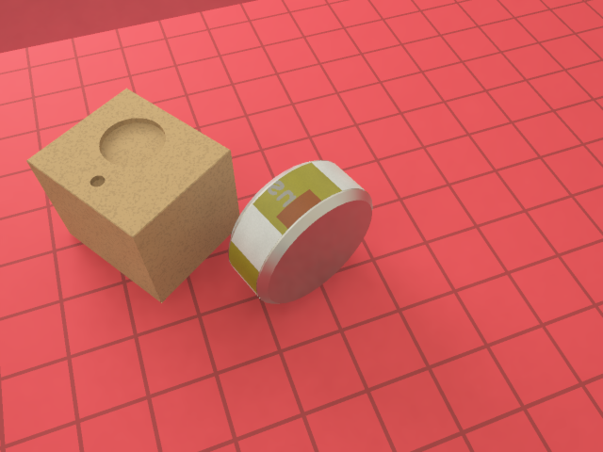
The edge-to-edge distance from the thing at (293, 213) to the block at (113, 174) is 29 mm.
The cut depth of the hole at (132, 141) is 4 mm.
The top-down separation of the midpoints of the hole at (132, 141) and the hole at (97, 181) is 33 mm.
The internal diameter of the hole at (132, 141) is 38 mm.
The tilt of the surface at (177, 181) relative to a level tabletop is 0°.
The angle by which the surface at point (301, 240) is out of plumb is 1°.
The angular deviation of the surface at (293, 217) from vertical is 69°.
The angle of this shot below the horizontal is 55°.
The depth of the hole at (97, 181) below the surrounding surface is 3 mm.
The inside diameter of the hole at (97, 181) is 8 mm.
